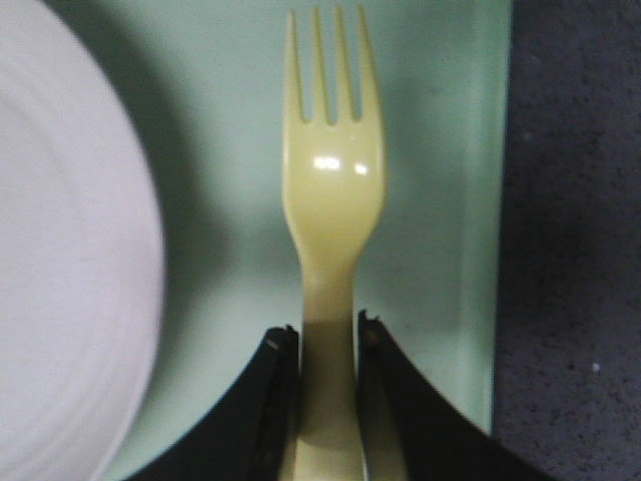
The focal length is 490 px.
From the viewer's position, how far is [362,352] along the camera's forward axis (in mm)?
100

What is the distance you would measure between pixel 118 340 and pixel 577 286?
165 millimetres

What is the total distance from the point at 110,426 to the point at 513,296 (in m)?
0.147

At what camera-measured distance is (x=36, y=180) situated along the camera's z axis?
0.586 feet

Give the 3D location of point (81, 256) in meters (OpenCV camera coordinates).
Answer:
(-0.086, 0.010, 0.182)

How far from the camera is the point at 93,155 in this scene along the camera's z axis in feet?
0.579

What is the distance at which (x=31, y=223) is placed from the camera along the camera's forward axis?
0.592 ft

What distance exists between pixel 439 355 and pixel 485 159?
73mm

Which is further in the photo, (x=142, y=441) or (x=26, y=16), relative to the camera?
(x=142, y=441)

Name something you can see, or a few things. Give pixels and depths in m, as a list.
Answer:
- yellow fork (332, 210): 0.116 m

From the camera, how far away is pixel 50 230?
18.1 centimetres

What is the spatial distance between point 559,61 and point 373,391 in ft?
0.466

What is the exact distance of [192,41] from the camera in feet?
0.571

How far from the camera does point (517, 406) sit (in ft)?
0.610

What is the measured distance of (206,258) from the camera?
0.597 ft

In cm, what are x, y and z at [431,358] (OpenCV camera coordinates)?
(4.2, 4.8, 18.3)
